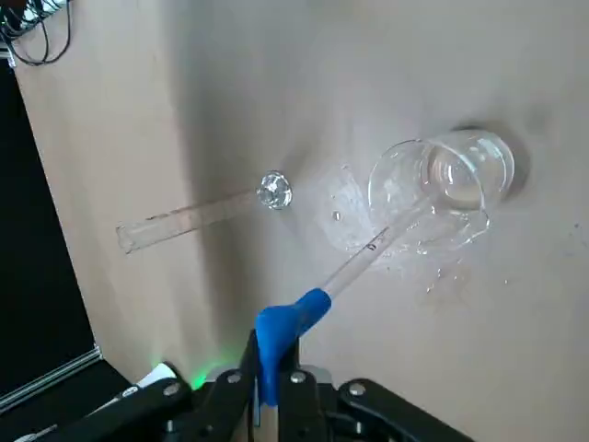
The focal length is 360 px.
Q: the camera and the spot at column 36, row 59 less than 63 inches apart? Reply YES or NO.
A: YES.
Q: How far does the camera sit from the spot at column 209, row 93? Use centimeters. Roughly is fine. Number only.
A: 58
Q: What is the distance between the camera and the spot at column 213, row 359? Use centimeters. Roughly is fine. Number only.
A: 84
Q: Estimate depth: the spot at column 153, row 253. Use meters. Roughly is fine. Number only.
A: 0.89
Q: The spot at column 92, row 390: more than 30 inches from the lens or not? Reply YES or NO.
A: YES.
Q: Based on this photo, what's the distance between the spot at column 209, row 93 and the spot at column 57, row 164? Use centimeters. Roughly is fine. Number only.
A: 87
